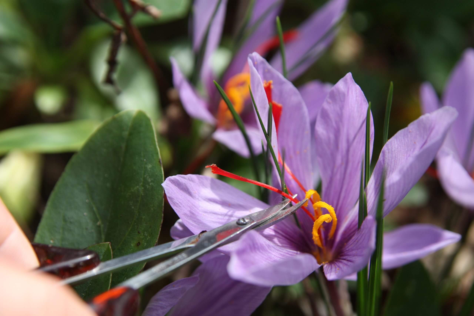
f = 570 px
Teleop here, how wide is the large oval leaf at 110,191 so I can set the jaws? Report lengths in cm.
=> 2.5
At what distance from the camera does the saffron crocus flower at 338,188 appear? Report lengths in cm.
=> 12.9
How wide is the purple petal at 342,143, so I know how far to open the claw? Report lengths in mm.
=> 12
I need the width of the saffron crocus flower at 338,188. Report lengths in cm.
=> 5.6
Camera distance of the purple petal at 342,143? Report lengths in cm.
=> 12.6
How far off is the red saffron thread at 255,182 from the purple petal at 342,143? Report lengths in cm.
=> 2.1
